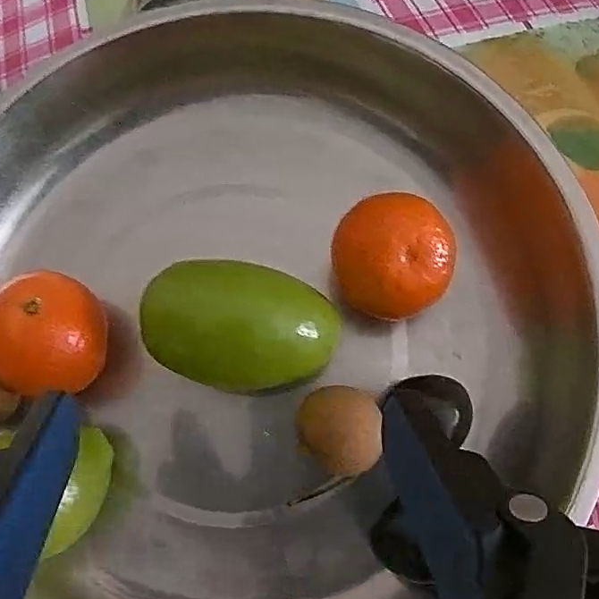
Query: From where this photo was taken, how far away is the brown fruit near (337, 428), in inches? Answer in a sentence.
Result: Seen from the camera, the brown fruit near (337, 428) lies at a depth of 5.6 inches.
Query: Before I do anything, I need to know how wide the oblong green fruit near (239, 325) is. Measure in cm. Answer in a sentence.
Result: To fit around the oblong green fruit near (239, 325), the fingers should spread 3.7 centimetres.
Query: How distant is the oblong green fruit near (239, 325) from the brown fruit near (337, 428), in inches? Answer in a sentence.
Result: The segment joining the brown fruit near (337, 428) and the oblong green fruit near (239, 325) has a length of 1.5 inches.
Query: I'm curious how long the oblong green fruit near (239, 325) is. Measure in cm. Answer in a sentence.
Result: The physical length of the oblong green fruit near (239, 325) comes to roughly 5.7 centimetres.
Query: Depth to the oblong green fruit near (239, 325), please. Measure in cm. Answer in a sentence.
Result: In this image, the depth of the oblong green fruit near (239, 325) is roughly 14.5 centimetres.
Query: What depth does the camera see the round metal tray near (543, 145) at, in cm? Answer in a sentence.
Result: The range from the camera to the round metal tray near (543, 145) is 14.5 centimetres.
